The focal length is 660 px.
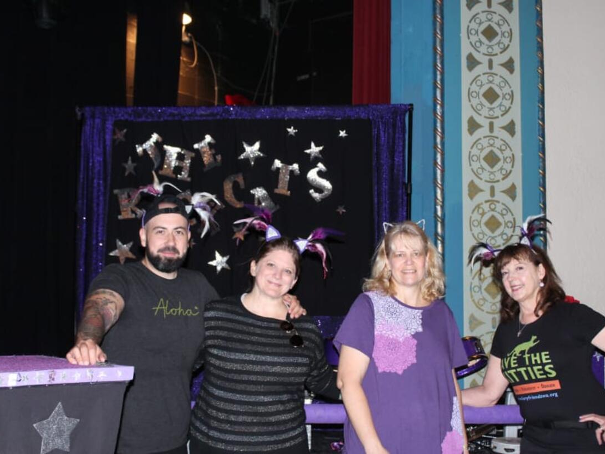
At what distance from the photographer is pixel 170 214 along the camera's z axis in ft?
9.03

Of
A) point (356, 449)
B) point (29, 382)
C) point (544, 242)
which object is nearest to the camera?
point (29, 382)

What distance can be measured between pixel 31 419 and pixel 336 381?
1.18m

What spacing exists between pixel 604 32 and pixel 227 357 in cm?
442

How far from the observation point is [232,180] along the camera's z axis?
18.3 feet

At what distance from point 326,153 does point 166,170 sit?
136cm

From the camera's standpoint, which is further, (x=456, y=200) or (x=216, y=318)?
(x=456, y=200)

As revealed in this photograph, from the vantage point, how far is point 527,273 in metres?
2.92

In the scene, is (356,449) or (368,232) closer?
(356,449)

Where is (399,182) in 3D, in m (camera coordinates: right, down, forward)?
(0.79, -0.36, 5.35)

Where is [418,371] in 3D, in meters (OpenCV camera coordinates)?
(0.44, 0.54, 2.50)

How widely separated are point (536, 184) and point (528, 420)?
2.91 meters

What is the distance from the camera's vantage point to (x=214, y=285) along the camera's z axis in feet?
18.0

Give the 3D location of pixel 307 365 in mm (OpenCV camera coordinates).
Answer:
(19, 540, 2580)

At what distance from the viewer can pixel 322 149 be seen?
18.2 ft

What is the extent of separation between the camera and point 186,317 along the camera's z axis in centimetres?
263

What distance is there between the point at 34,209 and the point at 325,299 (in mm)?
2554

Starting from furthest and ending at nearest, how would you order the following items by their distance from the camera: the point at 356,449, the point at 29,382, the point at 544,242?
1. the point at 544,242
2. the point at 356,449
3. the point at 29,382

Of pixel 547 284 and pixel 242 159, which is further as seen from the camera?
pixel 242 159

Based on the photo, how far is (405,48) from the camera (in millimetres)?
5593

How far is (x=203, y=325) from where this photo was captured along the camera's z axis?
2645mm

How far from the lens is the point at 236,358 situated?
8.20 feet

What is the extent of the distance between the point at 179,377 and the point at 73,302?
3593 millimetres
